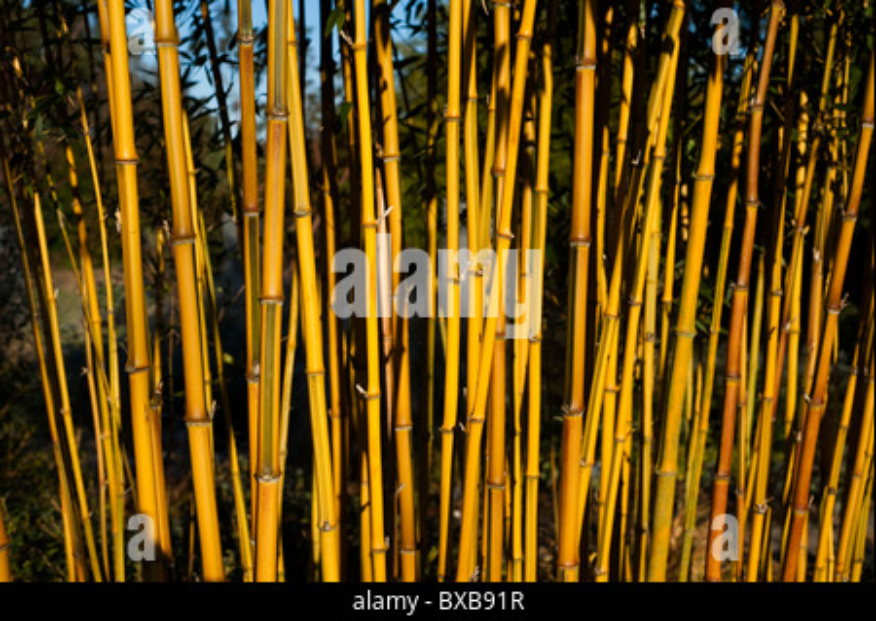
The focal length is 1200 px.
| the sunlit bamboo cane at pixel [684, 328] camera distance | 2.27 metres |
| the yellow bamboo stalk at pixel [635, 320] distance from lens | 2.33 metres |
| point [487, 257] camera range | 2.21 metres |
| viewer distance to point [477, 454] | 2.23 metres |
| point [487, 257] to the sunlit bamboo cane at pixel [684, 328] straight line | 0.40 metres |
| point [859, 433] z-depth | 2.54 metres |
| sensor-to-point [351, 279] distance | 2.41 metres |
